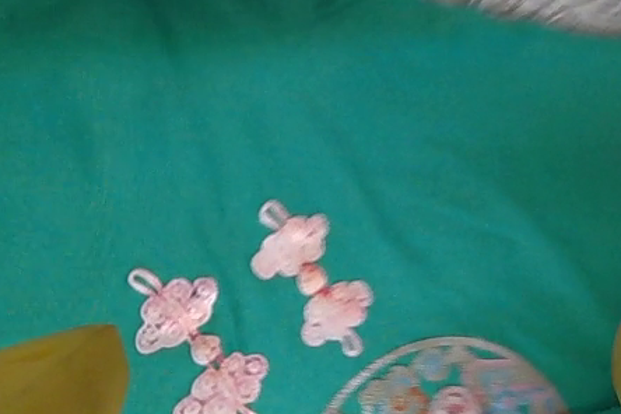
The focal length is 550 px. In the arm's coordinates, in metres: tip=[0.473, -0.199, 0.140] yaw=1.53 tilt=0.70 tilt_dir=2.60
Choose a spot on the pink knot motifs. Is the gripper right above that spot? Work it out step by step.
Pink knot motifs: pixel (312, 279)
Where the gripper would land: (248, 284)
Offset right in the image ~ 0.025 m
Offset up in the image ~ 0.001 m
Image right, in the arm's axes = (cos(yaw), sin(yaw)) = (cos(1.53), sin(1.53)) = (0.041, 0.999)
Image up, in the arm's axes = (-sin(yaw), cos(yaw)) = (-0.999, 0.041)
Move = offset right * image right + offset up * image up = 0.025 * (0.041, 0.999) + 0.001 * (-0.999, 0.041) = (0.000, 0.025) m
Target = tip + move = (0.473, -0.199) + (0.000, 0.025) = (0.473, -0.174) m
Distance to move = sqrt(0.000**2 + 0.025**2) = 0.025 m
Lined up (within 0.02 m)? 0.025 >= 0.02, so no
